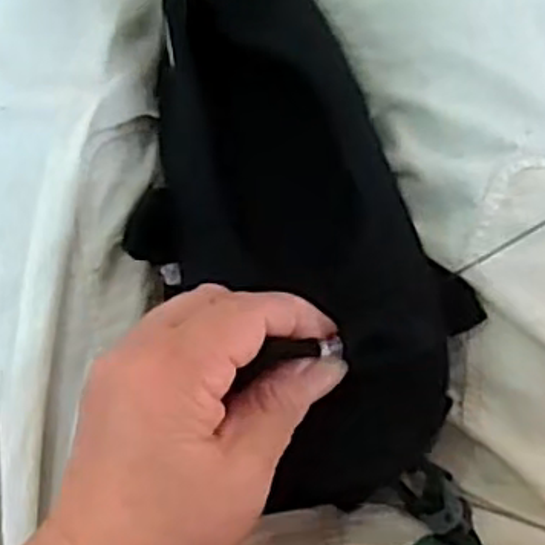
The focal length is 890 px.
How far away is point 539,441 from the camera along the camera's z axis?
1.219 feet

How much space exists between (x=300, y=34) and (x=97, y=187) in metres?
0.11

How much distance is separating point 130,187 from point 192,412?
13.5 cm

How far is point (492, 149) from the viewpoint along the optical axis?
36.2cm

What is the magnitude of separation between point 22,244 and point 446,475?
20.0cm

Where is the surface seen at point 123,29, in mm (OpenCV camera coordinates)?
(-65, -106, 381)

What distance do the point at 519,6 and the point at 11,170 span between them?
0.705 feet

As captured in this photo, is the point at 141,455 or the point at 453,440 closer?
the point at 141,455

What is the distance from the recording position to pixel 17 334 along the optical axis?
1.231 ft

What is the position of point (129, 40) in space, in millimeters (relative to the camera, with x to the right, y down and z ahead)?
(-63, -102, 385)

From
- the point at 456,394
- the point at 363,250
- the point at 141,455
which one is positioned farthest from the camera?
the point at 456,394

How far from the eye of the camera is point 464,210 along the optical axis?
368 millimetres

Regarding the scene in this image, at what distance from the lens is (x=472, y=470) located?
38.3cm

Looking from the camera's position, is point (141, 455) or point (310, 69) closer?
point (141, 455)

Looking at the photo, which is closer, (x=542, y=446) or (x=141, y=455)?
(x=141, y=455)

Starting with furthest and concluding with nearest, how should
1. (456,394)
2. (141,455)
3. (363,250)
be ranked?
(456,394) → (363,250) → (141,455)

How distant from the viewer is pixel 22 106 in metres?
0.36

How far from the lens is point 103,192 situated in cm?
37.7

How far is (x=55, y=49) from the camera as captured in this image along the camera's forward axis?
14.44 inches

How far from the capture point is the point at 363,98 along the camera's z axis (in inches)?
15.10

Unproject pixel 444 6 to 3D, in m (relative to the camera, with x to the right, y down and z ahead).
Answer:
(0.067, -0.105, 0.360)
